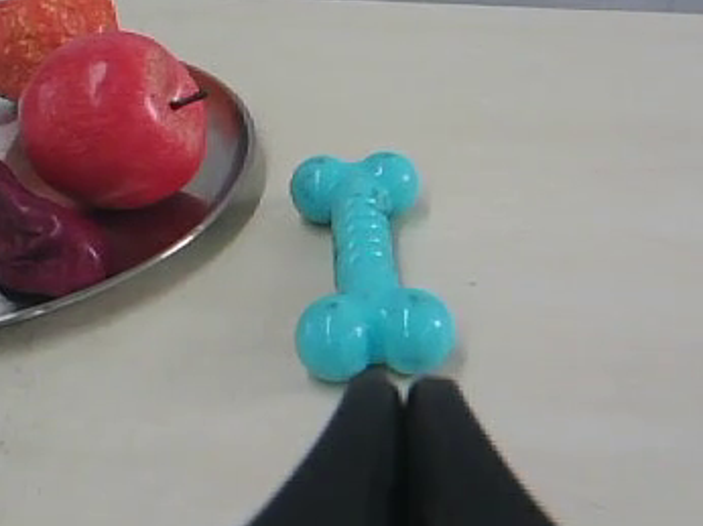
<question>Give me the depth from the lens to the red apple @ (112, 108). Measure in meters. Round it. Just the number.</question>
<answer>0.43</answer>
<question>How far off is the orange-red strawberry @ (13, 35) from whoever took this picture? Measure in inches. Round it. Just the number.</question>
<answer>20</answer>
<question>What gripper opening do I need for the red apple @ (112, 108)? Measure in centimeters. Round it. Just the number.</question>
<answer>8</answer>
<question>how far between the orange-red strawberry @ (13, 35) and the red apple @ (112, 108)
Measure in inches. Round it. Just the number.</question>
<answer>5</answer>
